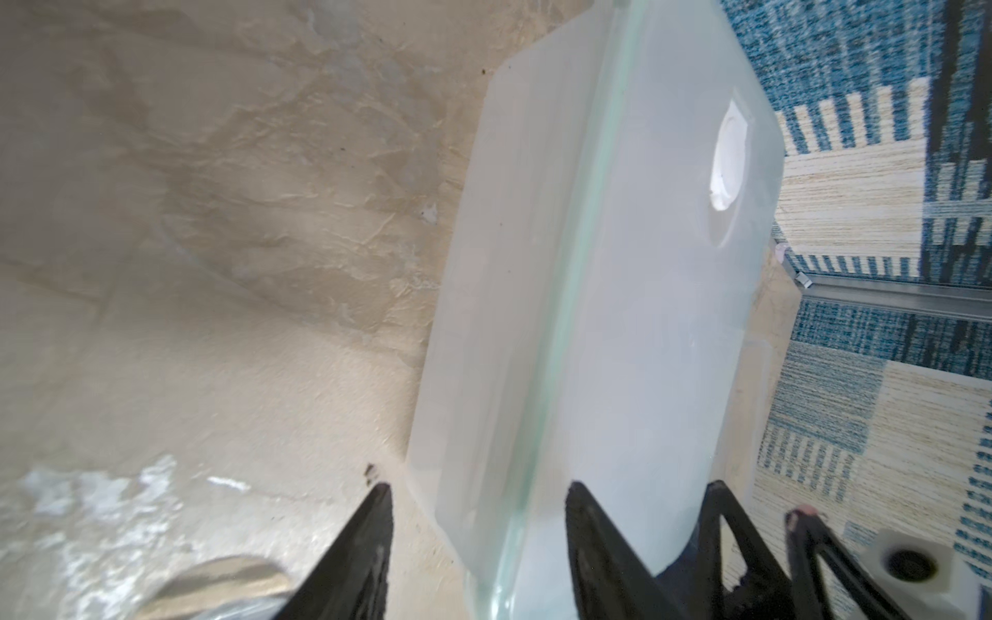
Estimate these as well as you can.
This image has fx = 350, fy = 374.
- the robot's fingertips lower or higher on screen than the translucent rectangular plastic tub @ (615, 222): lower
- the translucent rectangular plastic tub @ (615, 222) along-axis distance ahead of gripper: 35 mm
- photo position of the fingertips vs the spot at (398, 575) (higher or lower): higher
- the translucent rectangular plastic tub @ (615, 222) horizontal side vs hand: right
